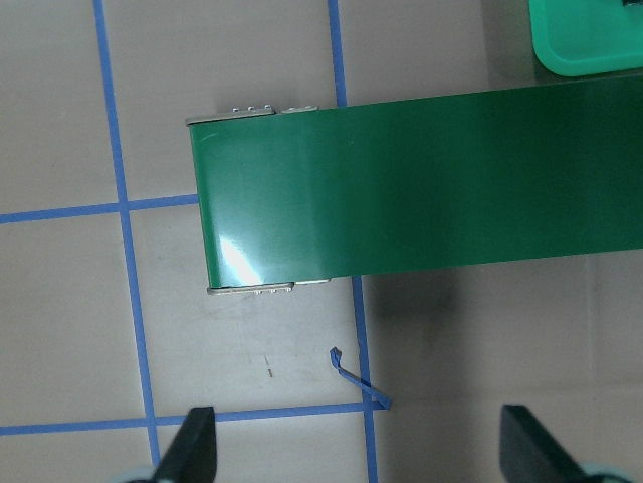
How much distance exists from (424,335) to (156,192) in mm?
322

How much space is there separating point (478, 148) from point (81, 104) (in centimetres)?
40.4

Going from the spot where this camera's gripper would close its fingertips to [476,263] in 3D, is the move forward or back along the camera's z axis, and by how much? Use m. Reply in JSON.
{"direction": "forward", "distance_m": 0.252}

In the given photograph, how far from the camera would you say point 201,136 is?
1.359 feet

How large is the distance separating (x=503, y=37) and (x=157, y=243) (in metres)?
0.41

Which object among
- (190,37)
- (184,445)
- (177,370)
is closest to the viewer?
(184,445)

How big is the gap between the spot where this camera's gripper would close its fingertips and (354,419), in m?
0.37

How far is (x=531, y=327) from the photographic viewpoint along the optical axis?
1.601 feet

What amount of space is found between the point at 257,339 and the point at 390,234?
0.19m

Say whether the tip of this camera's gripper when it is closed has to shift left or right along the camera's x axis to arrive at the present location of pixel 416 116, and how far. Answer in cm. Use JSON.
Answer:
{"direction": "right", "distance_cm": 6.7}

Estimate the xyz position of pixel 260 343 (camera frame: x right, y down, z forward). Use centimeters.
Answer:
(-7.0, 11.1, 50.2)

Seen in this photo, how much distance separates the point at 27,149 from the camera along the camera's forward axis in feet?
1.62

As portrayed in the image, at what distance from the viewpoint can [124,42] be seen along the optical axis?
48.1cm

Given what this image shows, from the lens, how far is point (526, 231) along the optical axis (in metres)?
0.41

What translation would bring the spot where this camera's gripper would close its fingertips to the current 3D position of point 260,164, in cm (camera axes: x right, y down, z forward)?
(-7.0, -12.6, 25.3)

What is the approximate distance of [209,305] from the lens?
1.644 ft

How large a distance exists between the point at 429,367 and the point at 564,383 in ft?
0.47

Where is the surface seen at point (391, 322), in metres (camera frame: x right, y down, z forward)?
(0.070, 0.087, 0.494)

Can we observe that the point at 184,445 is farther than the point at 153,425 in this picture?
No

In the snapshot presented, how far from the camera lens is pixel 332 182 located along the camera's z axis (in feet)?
1.35

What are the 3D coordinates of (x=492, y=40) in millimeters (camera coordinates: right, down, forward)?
(167, -201, 465)

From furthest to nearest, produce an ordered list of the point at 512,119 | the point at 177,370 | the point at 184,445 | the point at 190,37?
the point at 177,370 → the point at 190,37 → the point at 512,119 → the point at 184,445

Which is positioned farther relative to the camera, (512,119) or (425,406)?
(425,406)

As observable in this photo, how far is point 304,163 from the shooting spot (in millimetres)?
411

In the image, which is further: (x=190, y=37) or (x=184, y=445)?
(x=190, y=37)

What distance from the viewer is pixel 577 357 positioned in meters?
0.49

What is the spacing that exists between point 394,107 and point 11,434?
0.55 metres
